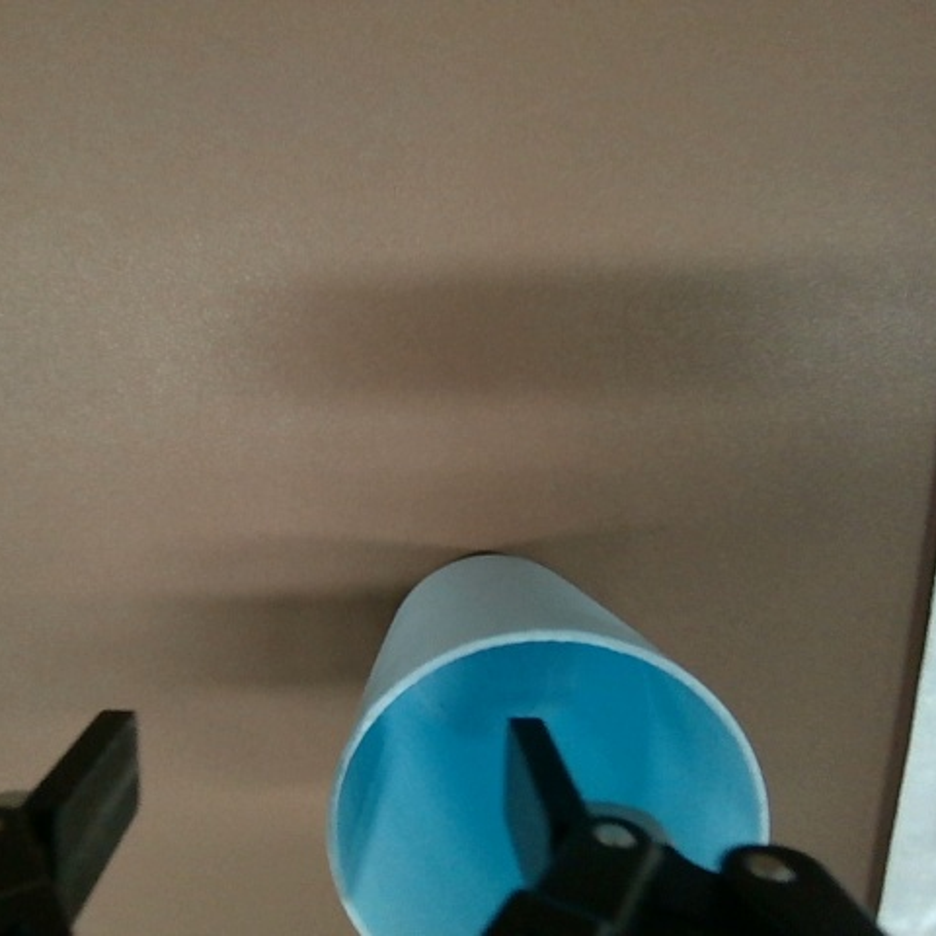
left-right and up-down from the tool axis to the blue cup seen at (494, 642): Right: 3.1 cm, then up: 3.8 cm.
